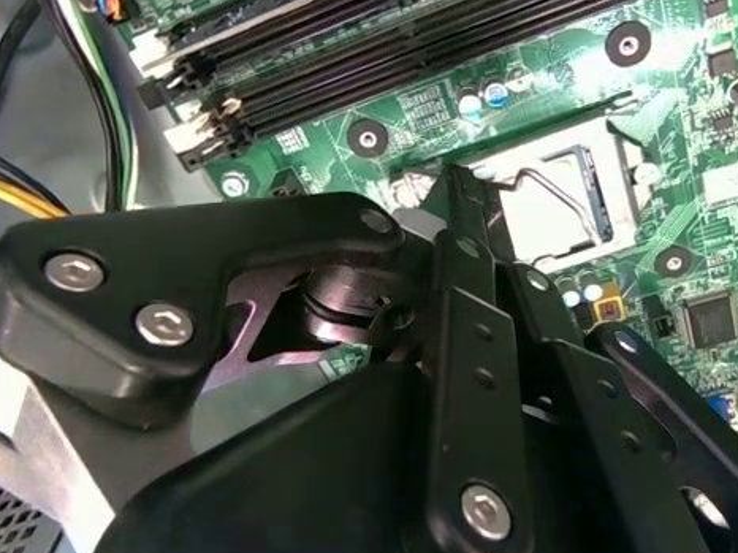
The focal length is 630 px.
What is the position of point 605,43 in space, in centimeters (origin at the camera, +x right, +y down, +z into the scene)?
(6.2, -6.1, 15.8)

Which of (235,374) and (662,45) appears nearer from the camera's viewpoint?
(235,374)

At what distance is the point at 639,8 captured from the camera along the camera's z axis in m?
0.152

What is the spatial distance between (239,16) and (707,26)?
0.118 metres

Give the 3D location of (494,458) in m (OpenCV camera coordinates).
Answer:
(0.014, 0.021, 0.071)

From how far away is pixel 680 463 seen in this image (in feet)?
0.328

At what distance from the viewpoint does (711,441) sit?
0.098m

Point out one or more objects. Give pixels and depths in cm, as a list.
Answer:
- socket [578, 190]: 17.9 cm

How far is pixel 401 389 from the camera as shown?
0.086 metres

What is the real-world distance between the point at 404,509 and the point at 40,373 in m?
0.043

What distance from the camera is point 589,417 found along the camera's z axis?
0.279ft

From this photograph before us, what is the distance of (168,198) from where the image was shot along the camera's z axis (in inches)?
8.21

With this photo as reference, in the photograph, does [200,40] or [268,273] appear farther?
[200,40]

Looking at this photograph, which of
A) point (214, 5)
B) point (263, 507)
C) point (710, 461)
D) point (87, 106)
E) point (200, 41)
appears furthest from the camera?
point (87, 106)

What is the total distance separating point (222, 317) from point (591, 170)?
0.131 meters

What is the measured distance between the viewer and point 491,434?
0.074m

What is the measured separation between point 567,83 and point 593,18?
0.018m

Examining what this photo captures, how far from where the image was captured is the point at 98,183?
0.208 m
